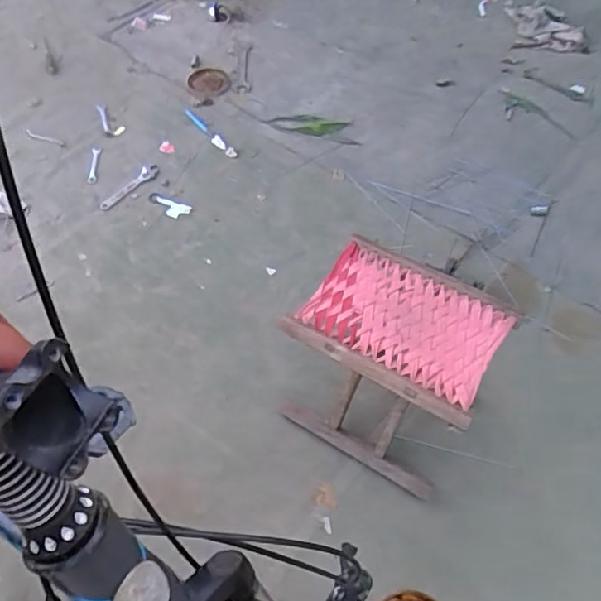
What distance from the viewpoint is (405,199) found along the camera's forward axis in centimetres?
137.2

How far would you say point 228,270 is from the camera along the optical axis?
131.1cm

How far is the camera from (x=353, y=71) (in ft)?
4.961

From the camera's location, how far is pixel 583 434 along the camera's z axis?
41.83 inches

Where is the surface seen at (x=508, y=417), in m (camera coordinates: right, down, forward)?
(0.388, 0.218, 1.080)

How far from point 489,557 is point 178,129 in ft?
4.114

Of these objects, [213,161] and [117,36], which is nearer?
[213,161]

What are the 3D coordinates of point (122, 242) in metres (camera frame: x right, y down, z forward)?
(-0.421, -0.138, 1.367)

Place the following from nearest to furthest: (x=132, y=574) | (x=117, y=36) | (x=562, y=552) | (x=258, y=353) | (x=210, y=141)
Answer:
1. (x=132, y=574)
2. (x=562, y=552)
3. (x=258, y=353)
4. (x=210, y=141)
5. (x=117, y=36)

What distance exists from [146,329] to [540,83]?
1202 millimetres

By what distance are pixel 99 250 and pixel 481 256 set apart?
0.871 meters

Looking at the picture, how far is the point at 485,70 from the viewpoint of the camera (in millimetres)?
1559

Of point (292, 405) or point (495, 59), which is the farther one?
point (495, 59)

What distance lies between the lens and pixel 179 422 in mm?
1111

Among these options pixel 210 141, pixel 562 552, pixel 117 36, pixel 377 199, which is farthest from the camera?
pixel 117 36

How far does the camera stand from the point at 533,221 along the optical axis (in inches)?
52.12

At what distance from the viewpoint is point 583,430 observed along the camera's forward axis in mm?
1066

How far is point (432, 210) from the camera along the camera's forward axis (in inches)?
53.33

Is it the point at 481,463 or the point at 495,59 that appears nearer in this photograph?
the point at 481,463

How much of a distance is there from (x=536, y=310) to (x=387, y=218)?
38.4 cm

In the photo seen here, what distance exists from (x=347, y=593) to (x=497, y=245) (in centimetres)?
87.6

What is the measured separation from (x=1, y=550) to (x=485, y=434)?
0.848 meters

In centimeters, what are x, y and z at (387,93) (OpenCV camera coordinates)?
(22.8, -54.3, 151.8)
